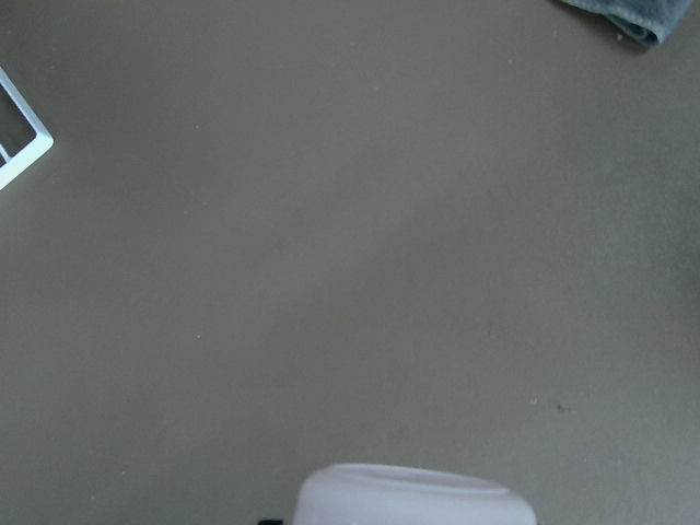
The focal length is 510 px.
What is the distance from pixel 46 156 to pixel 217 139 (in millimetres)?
116

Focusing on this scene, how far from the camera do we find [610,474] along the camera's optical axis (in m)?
0.27

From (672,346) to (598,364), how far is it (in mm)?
41

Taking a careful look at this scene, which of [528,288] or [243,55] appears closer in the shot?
[528,288]

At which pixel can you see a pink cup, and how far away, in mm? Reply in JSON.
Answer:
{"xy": [416, 498], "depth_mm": 120}

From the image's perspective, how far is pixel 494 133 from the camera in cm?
30.2

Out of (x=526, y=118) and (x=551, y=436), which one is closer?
(x=551, y=436)

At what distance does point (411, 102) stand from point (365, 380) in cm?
16.9

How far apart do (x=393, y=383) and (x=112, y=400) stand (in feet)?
0.56

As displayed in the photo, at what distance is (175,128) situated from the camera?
1.062ft

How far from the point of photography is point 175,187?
1.046 feet

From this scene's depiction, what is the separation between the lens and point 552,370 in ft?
0.93

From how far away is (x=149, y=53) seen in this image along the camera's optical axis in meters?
0.33

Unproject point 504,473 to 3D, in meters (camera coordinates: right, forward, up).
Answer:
(0.084, 0.278, -0.117)

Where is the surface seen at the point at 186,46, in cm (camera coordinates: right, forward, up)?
(-10.8, 33.0, 14.0)

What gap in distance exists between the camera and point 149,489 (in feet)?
0.97

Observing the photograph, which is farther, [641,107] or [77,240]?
[77,240]

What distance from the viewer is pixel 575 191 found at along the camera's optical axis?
0.960 ft
